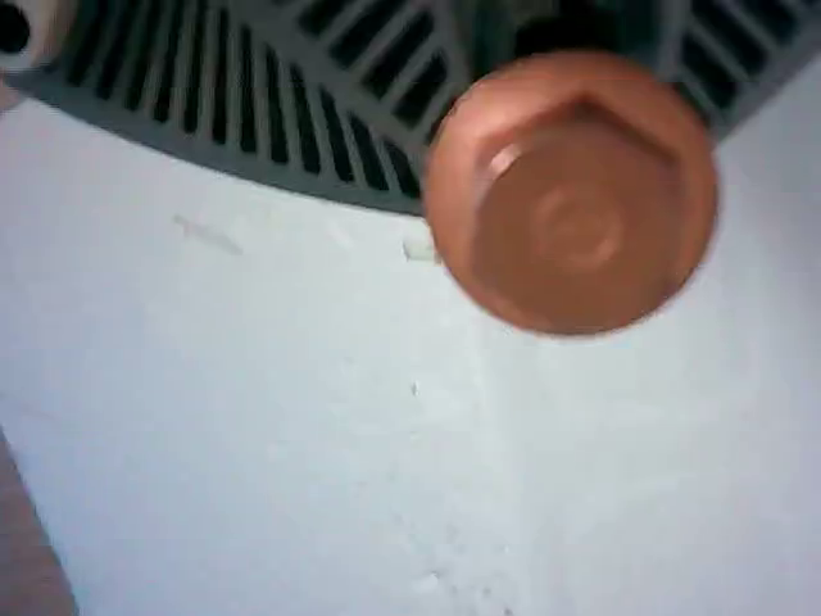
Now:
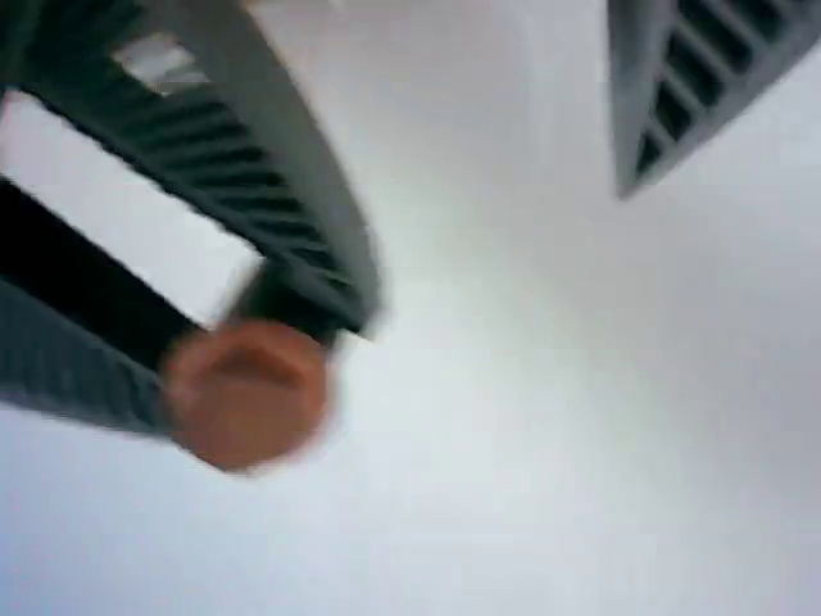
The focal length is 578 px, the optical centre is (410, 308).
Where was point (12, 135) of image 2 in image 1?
out of view
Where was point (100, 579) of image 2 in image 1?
out of view
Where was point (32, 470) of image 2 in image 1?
out of view
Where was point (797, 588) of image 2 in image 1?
out of view
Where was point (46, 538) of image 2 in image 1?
out of view
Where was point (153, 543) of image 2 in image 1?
out of view
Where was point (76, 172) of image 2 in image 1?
out of view
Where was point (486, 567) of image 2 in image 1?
out of view
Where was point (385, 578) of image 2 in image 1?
out of view
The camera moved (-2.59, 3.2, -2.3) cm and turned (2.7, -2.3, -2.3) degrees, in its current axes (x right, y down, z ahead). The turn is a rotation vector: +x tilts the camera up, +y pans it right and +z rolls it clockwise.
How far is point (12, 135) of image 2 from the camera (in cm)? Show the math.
Match in image 1: out of view, so can't triangulate
Depth ≈ 26.5 cm
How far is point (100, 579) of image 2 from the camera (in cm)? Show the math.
Match in image 1: out of view, so can't triangulate
Depth ≈ 24.6 cm
